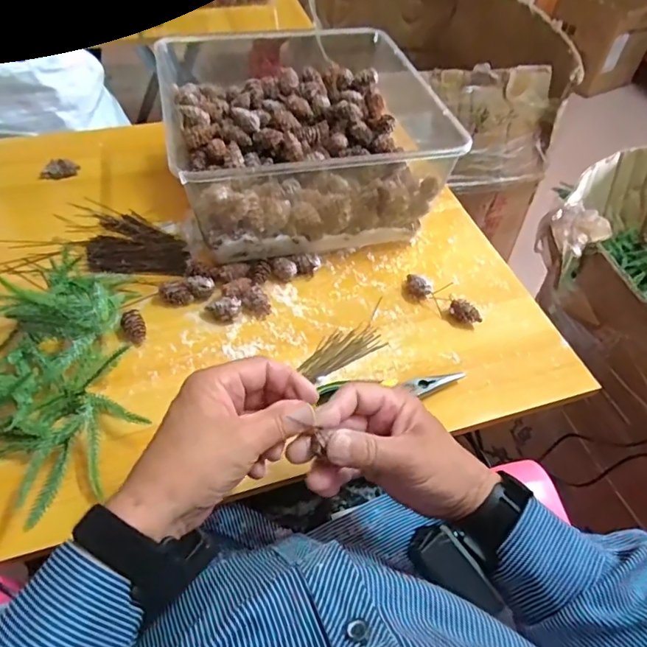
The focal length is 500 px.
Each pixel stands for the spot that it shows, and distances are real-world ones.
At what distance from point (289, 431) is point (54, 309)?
0.849ft

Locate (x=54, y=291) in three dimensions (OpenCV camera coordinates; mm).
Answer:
(-253, -30, 467)

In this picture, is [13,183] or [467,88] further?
[467,88]

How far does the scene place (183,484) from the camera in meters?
0.27

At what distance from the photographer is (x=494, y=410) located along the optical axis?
1.533ft

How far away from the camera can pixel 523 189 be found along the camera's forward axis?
1064mm

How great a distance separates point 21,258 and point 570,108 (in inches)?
74.93

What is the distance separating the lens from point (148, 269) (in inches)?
21.55

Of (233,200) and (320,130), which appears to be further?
(320,130)

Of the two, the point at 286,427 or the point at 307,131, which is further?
the point at 307,131

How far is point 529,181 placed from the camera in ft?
3.45

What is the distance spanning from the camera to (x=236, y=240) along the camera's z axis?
525 mm

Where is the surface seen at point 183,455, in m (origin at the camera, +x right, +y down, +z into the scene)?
(-0.079, 0.074, 0.280)

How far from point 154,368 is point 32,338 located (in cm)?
10.9

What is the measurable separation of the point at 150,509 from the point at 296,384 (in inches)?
4.72

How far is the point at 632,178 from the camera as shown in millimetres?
847

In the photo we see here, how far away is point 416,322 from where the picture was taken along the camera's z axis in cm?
52.9

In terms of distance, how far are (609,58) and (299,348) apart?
189.2 cm

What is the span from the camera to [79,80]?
784mm

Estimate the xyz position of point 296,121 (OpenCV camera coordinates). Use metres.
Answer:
(-0.033, -0.248, 0.607)

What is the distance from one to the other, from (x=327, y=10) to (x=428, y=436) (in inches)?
50.83

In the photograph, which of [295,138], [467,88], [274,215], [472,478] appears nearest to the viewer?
[472,478]

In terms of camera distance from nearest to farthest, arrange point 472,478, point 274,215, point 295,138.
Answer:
point 472,478 → point 274,215 → point 295,138
